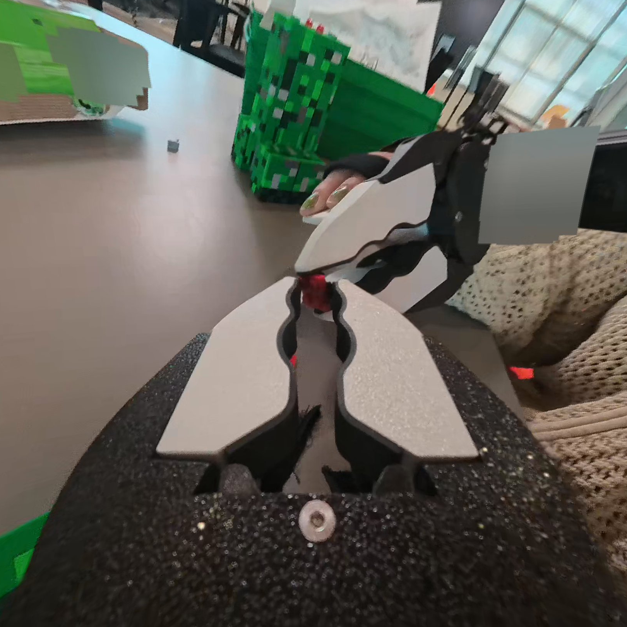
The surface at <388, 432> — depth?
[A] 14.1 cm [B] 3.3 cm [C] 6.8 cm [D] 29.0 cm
C

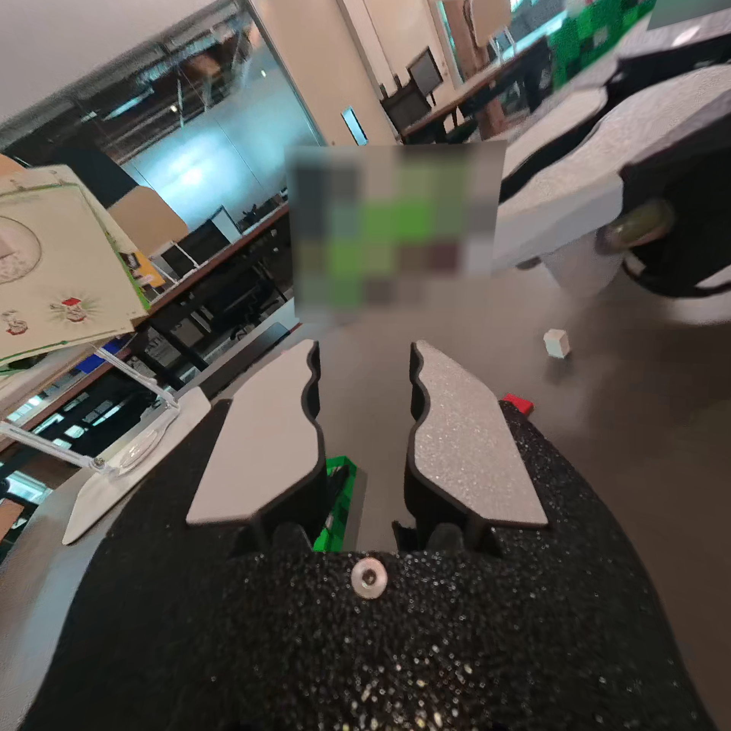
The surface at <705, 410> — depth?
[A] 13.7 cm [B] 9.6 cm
A

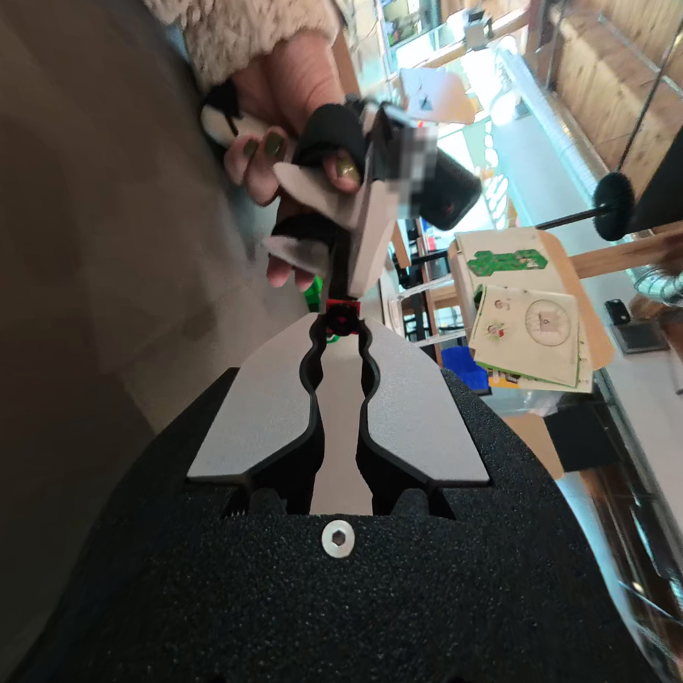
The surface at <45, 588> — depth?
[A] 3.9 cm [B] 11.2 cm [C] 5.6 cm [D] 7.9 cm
D

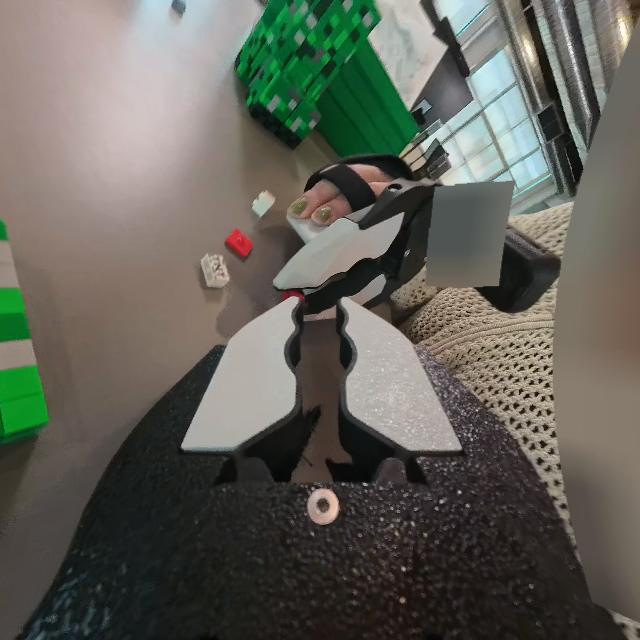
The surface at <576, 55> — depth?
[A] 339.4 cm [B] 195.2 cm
A

